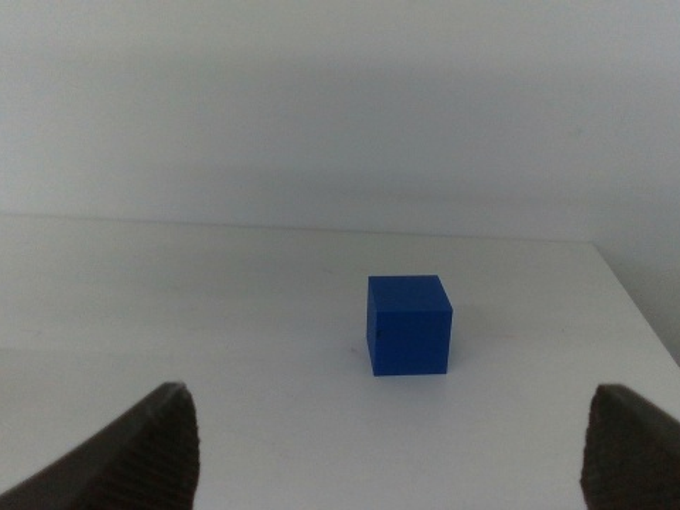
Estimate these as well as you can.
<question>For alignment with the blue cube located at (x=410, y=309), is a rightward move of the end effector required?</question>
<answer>Yes.</answer>
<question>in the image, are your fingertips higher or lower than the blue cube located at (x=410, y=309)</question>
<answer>In the image, the fingertips appear lower than the blue cube located at (x=410, y=309).</answer>
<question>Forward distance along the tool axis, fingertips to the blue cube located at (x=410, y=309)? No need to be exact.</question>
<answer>0.27 meters from the fingertips.</answer>
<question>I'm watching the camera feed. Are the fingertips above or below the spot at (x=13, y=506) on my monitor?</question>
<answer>In the photo, the fingertips are above the spot at (x=13, y=506).</answer>
